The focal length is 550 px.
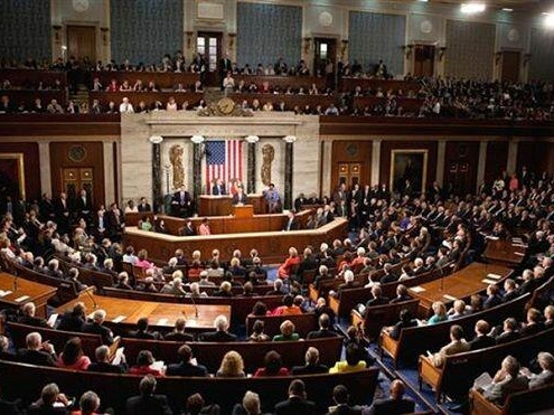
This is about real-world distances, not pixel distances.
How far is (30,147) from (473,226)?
1374 centimetres

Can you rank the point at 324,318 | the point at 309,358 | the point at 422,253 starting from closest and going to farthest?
the point at 309,358, the point at 324,318, the point at 422,253

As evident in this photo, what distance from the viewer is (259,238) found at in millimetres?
15107

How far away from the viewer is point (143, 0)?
73.8 feet

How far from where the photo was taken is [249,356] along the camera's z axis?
7119mm

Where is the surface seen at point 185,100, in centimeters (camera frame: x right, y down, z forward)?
(-333, -390, 1998)

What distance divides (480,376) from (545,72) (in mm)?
26186

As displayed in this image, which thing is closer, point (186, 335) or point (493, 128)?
point (186, 335)

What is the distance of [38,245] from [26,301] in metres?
6.10

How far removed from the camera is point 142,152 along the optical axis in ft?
59.5

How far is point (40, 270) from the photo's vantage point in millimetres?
10563

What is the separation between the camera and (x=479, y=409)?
628 cm

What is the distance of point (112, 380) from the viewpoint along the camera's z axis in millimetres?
5905

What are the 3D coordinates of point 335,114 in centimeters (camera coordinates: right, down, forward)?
(216, -345, 2048)

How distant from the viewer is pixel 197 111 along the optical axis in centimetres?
1814

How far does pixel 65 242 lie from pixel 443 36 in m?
20.9

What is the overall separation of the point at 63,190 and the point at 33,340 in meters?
12.7

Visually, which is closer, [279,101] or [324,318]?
[324,318]

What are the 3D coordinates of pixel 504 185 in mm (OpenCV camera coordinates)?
(9232, -910, 22438)

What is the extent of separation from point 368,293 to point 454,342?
312 cm

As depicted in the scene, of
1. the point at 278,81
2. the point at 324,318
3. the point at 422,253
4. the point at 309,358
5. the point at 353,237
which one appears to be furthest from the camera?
the point at 278,81

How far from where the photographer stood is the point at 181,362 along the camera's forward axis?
20.5 feet

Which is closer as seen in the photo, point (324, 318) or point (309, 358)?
point (309, 358)
